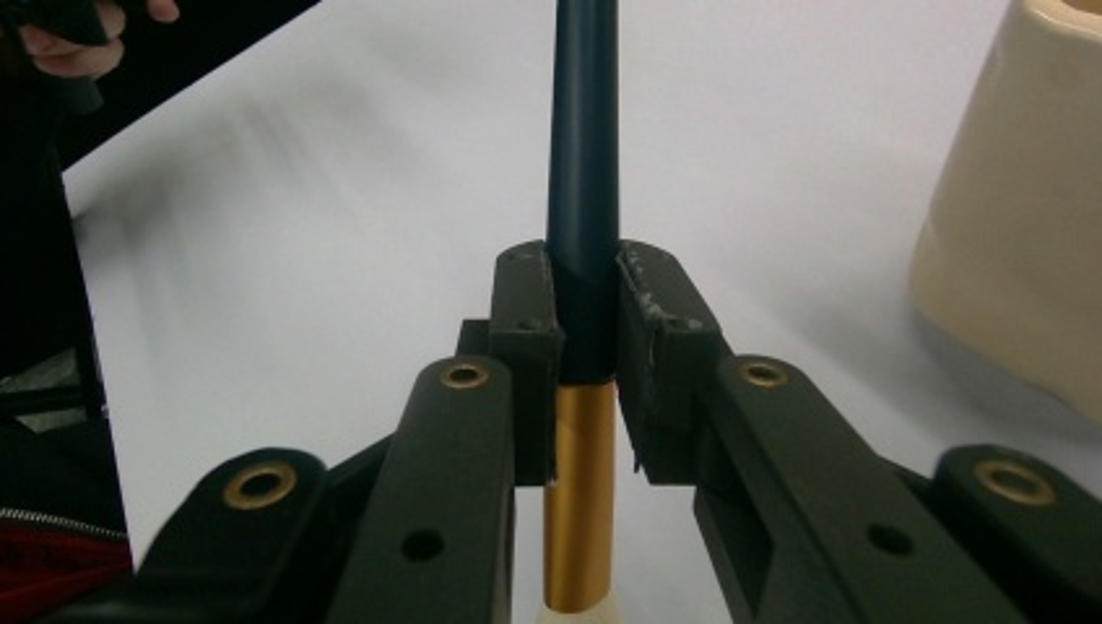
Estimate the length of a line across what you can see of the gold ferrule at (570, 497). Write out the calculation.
Actual span ~ 1.2 cm
Opposite edges: (544, 497), (612, 497)
Apparent span = 612 - 544 = 68 px
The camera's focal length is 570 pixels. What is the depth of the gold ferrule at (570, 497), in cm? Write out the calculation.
Distance from the camera = focal length * actual span / apparent span = 570 * 1.2 / 68 = 10.1 cm
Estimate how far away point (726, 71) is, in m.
0.293
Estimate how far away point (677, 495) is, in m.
0.185
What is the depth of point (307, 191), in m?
0.341
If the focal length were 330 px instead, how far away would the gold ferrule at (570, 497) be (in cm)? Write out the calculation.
Distance from the camera = focal length * actual span / apparent span = 330 * 1.2 / 68 = 5.8 cm
